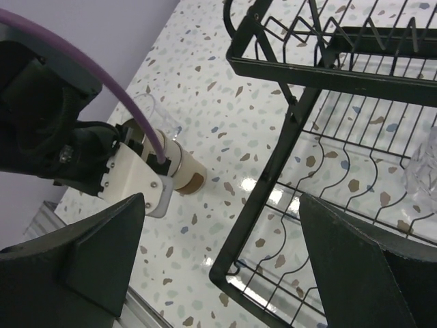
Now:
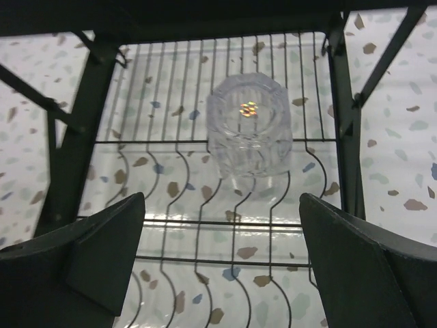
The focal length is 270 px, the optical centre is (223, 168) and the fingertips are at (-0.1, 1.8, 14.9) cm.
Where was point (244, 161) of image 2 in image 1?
out of view
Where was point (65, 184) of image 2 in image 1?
[278, 157]
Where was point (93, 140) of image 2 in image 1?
[301, 128]
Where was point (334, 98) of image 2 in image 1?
out of view
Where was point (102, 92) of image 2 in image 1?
[317, 91]
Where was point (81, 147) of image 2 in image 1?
[293, 132]
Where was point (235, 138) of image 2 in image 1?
out of view
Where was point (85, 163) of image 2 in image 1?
[291, 145]
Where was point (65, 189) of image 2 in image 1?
[277, 161]
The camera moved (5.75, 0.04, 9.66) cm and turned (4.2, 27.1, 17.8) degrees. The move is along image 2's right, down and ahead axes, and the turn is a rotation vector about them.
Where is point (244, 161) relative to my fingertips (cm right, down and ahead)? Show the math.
Match in image 1: out of view, so can't triangulate
Depth ≈ 21.1 cm
Right of the camera = (x - centre x) * depth / focal length = (244 - 223) * 21.1 / 270 = 1.6 cm
Down from the camera = (y - centre y) * depth / focal length = (161 - 168) * 21.1 / 270 = -0.5 cm
From the fingertips = (right, down, depth) - fingertips = (1.6, -0.5, 21.1) - (-0.1, 1.8, 14.9) = (1.7, -2.3, 6.2) cm
Would the fingertips close on that exact spot? no
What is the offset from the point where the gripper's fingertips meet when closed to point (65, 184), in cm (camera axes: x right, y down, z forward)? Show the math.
Match in image 1: (278, 157)
Lens distortion: small
Corrected for the turn = (278, 157) rotated by (-4.2, -27.1, -17.8) degrees = (147, 181)
Disparity in x = 147 - 65 = 82 px
Pixels from centre = 147 - 223 = -76 px
Depth = (focal length * move right - pixels from centre * move ahead) / disparity = (270 * 5.75 - (-76) * 9.66) / 82 = (1552.5 - (-734.16)) / 82 = 2286.66 / 82 = 27.9 cm
Right of the camera ≈ -16.6 cm
Down from the camera ≈ 1.7 cm
From the fingertips = (right, down, depth) - fingertips = (-16.6, 1.7, 27.9) - (-0.1, 1.8, 14.9) = (-16.5, -0.1, 13.0) cm
Would the fingertips close on that exact spot? no
